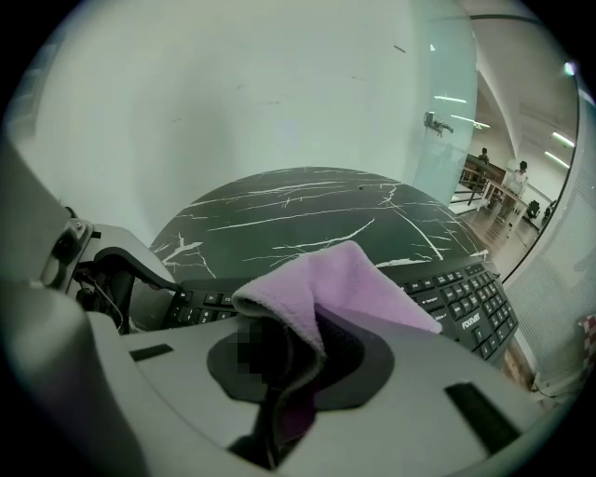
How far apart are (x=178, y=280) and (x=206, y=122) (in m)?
0.571

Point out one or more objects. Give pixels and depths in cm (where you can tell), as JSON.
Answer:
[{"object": "keyboard", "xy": [469, 299]}, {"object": "glass partition", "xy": [448, 102]}, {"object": "cloth", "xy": [350, 285], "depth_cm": 12.0}]

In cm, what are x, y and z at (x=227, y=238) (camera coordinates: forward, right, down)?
(22.9, -12.8, 0.3)

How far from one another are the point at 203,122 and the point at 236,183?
28.5cm

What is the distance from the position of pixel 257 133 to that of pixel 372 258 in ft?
1.928

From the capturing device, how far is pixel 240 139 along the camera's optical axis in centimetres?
46.2

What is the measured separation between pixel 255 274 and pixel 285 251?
5.4 cm

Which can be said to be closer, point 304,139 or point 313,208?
point 313,208

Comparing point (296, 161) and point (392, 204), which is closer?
point (392, 204)

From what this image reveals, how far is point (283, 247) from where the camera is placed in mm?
209

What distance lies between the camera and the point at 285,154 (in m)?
0.547

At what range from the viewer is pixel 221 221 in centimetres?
27.6

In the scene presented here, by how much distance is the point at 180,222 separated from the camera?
0.289m

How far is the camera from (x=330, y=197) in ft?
1.111

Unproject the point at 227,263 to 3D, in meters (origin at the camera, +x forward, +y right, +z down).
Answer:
(0.187, -0.106, 0.038)

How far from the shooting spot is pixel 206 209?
32.8 cm

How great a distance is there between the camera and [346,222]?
255mm

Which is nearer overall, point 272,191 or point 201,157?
point 272,191
